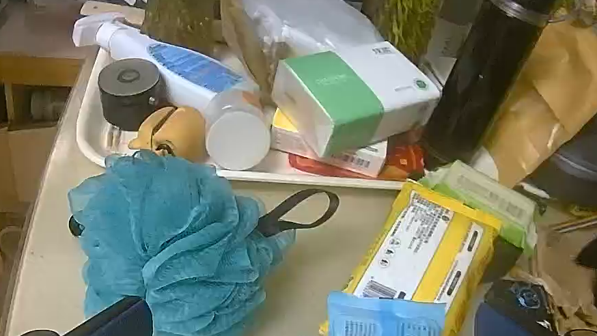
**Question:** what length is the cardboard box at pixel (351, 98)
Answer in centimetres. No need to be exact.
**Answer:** 14

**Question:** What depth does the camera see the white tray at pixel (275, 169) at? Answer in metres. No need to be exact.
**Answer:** 0.46

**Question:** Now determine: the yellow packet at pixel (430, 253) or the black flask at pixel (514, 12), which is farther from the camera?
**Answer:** black flask

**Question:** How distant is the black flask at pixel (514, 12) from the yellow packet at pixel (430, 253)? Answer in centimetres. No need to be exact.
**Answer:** 23

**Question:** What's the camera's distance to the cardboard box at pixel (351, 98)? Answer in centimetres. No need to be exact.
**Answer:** 43

